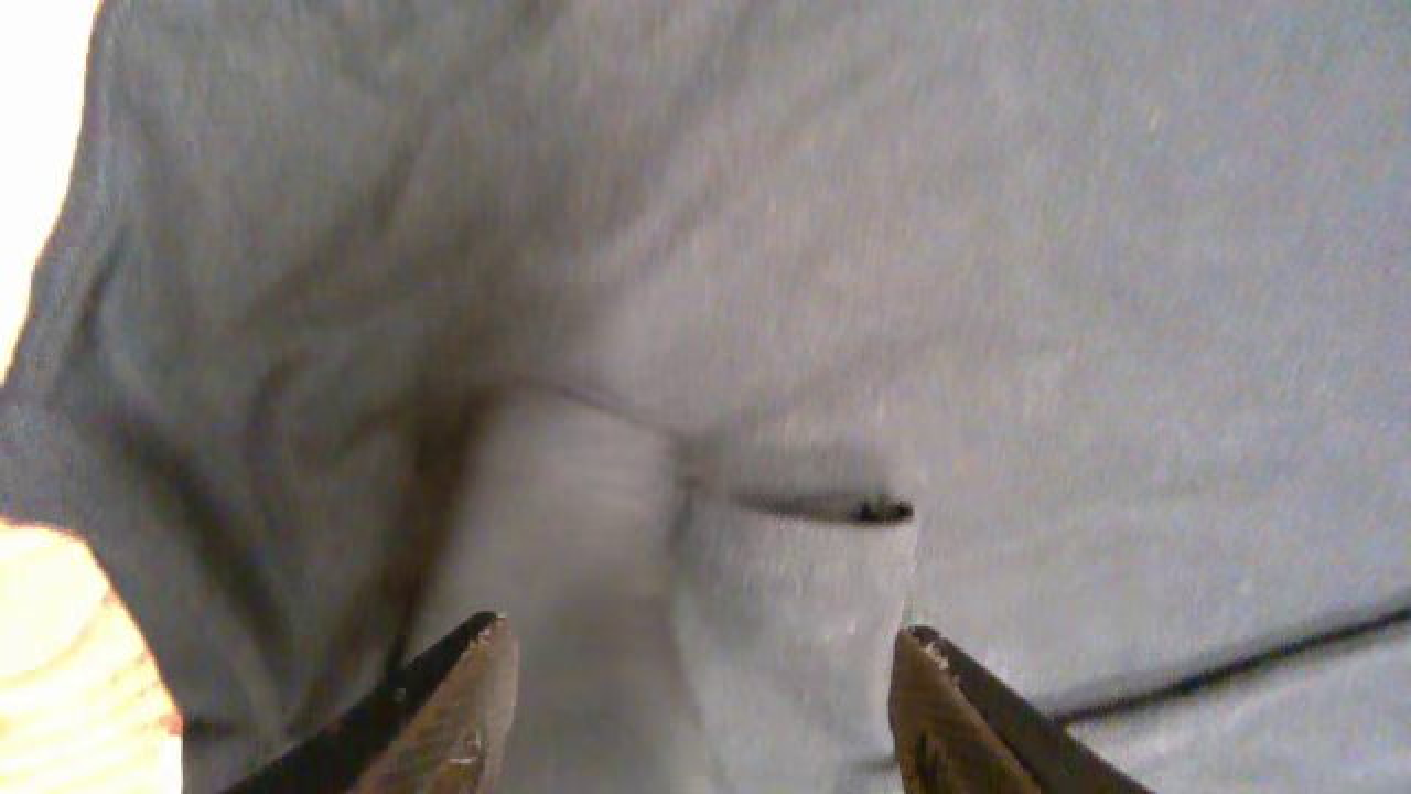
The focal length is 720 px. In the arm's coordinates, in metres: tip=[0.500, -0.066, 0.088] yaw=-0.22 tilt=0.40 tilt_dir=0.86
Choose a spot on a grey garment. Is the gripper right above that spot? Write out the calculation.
Grey garment: pixel (957, 254)
Going straight down, the gripper lands at: (635, 490)
Offset right in the image ~ 0.087 m
Offset up in the image ~ 0.063 m
Image right, in the arm's axes = (cos(yaw), sin(yaw)) = (cos(-0.22), sin(-0.22)) = (0.976, -0.218)
Image up, in the arm's axes = (-sin(yaw), cos(yaw)) = (0.218, 0.976)
Move = offset right * image right + offset up * image up = 0.087 * (0.976, -0.218) + 0.063 * (0.218, 0.976) = (0.099, 0.043) m
Goal = tip + move = (0.500, -0.066) + (0.099, 0.043) = (0.599, -0.023) m
Distance to move = sqrt(0.099**2 + 0.043**2) = 0.108 m
Lined up (within 0.02 m)? 0.108 >= 0.02, so no
